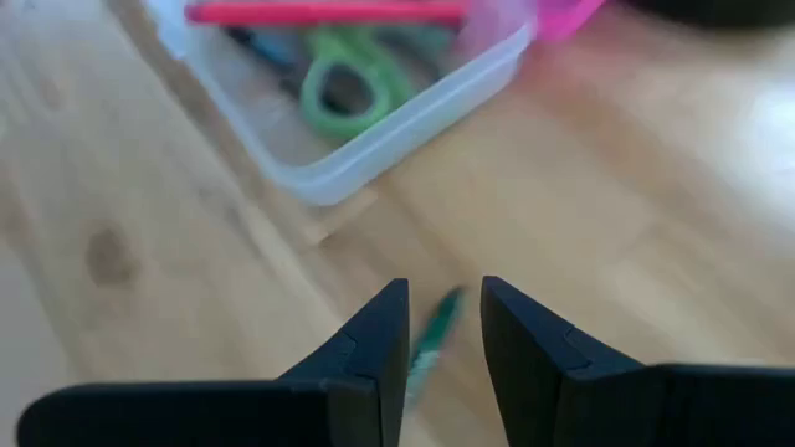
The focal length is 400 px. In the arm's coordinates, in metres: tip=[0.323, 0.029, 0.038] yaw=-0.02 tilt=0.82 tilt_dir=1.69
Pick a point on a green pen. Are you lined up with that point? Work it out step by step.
Green pen: at (427, 342)
Spot straight below the gripper: (454, 332)
Error right in the picture ≈ -0.010 m
Error up in the picture ≈ -0.003 m
Picture right, in the arm's axes = (cos(yaw), sin(yaw)) = (cos(-0.02), sin(-0.02)) = (1.000, -0.020)
Picture up, in the arm's axes = (-sin(yaw), cos(yaw)) = (0.020, 1.000)
Move = error right × picture right + error up × picture up = -0.010 × (1.000, -0.020) + (-0.003) × (0.020, 1.000) = (-0.010, -0.003) m
New position = tip + move = (0.323, 0.029) + (-0.010, -0.003) = (0.313, 0.026) m
Distance to move = √((-0.010)² + (-0.003)²) = 0.010 m
Lined up (within 0.02 m)? 0.010 < 0.02, so yes
